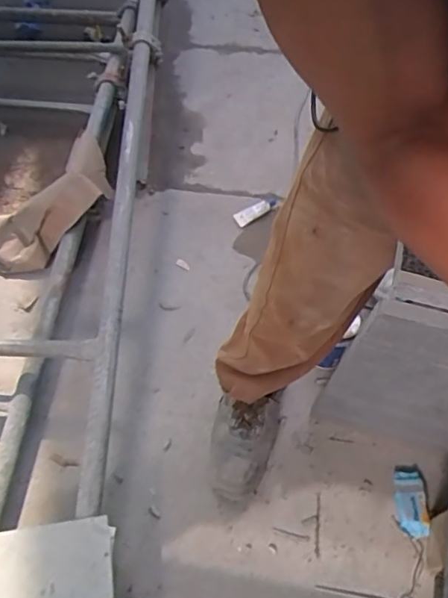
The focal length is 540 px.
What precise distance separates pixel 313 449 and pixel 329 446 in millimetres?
33

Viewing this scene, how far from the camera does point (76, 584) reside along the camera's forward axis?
0.848 metres

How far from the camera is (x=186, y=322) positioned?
1185mm

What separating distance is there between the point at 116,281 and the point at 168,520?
1.484 feet

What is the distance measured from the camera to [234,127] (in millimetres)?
1423

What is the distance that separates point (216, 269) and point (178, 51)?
2.437ft

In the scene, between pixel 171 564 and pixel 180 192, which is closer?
pixel 171 564

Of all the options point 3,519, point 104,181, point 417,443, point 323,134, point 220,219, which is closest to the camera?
point 323,134

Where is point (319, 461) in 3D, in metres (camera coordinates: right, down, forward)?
(0.181, 0.308, 1.051)

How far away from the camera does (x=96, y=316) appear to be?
4.035 ft

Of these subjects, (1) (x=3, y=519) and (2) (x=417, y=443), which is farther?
(2) (x=417, y=443)

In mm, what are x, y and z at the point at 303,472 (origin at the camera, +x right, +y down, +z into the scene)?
(148, 325, 1038)

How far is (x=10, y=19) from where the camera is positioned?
1439mm

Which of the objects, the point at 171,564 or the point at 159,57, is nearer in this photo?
the point at 171,564

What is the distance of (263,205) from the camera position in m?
1.313

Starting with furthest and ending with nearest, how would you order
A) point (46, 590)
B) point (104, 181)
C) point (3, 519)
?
point (104, 181) > point (3, 519) > point (46, 590)

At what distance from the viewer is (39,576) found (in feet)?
2.822

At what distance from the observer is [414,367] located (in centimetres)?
64.5

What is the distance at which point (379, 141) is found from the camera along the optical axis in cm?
30.3

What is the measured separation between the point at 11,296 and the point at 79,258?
180 mm

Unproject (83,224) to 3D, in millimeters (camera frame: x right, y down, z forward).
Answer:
(-322, -170, 1218)

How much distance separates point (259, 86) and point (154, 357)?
0.805 metres

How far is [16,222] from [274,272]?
743 millimetres
